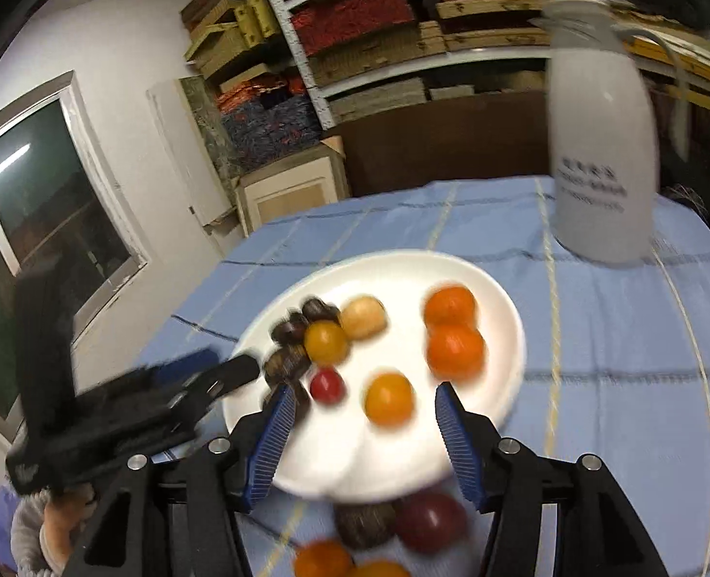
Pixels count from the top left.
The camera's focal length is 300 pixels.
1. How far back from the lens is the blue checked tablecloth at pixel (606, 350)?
17.5cm
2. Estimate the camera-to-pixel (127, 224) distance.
104.2cm
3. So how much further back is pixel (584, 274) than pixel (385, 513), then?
11.3cm
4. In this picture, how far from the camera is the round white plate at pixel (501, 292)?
22.6cm
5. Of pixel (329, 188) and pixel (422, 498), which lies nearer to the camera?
pixel (422, 498)
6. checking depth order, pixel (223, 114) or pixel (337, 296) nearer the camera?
pixel (337, 296)
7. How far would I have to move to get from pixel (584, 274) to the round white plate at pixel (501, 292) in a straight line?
12.6cm
